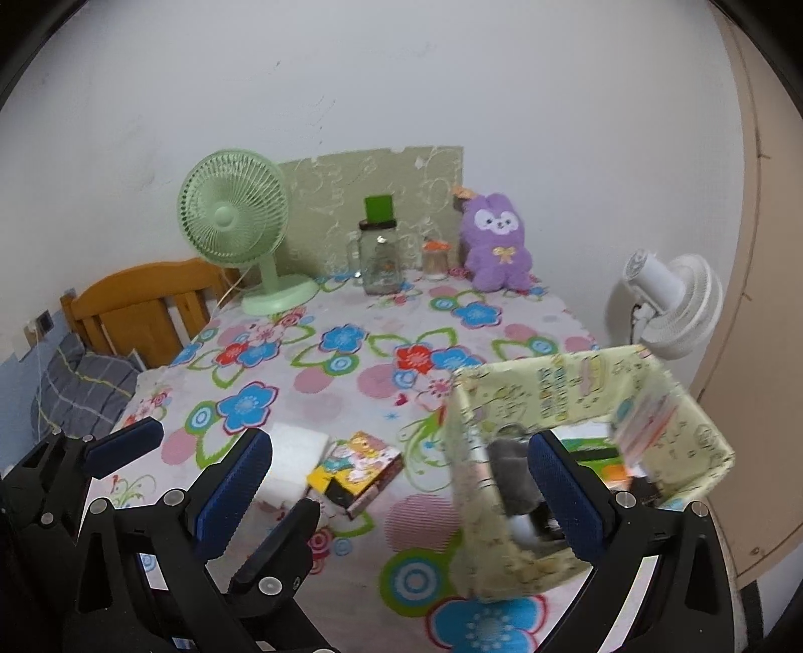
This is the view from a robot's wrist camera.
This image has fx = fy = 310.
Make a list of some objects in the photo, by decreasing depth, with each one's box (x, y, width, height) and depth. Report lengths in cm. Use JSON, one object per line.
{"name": "small orange-lidded jar", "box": [422, 240, 29, 41], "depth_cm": 58.9}
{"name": "glass mason jar mug", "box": [359, 220, 45, 75], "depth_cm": 56.0}
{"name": "purple plush toy", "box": [460, 193, 72, 99], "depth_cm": 54.6}
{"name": "green electric fan", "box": [178, 150, 140, 165], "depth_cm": 40.4}
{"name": "yellow storage box", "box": [443, 346, 291, 255], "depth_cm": 25.0}
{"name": "yellow cartoon card box", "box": [307, 431, 96, 86], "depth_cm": 23.8}

